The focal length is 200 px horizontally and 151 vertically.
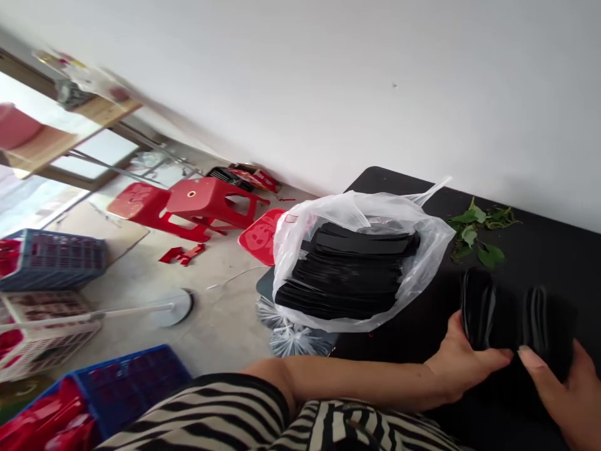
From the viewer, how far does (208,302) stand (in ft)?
5.084

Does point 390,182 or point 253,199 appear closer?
point 390,182

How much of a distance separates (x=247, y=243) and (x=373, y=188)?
0.665 meters

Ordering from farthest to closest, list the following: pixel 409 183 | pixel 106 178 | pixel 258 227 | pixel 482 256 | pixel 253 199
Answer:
1. pixel 106 178
2. pixel 253 199
3. pixel 258 227
4. pixel 409 183
5. pixel 482 256

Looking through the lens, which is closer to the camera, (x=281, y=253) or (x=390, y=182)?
(x=281, y=253)

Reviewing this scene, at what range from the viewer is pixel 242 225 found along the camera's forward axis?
1439 millimetres

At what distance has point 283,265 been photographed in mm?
477

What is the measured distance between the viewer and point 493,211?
398 mm

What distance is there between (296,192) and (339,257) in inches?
50.73

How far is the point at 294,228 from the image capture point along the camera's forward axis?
453mm

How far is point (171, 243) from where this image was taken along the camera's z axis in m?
1.911

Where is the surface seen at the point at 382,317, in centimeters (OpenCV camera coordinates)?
(16.6, 25.2, 37.9)

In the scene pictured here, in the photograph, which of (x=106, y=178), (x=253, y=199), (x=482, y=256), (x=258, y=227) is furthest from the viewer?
(x=106, y=178)

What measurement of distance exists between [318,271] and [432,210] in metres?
0.368

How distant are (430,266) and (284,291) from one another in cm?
31.6

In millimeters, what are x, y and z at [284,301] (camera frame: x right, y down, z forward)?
(-29, 202, 416)

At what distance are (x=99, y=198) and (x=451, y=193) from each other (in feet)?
10.458

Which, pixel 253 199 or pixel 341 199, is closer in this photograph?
pixel 341 199

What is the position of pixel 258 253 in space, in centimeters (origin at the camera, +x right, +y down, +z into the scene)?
(-18.0, 17.0, 97.9)

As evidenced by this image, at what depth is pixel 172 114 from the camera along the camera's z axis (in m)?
1.388

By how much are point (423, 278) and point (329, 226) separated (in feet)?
0.973

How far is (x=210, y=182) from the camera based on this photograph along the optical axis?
1266 millimetres

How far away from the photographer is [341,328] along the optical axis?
0.400 m
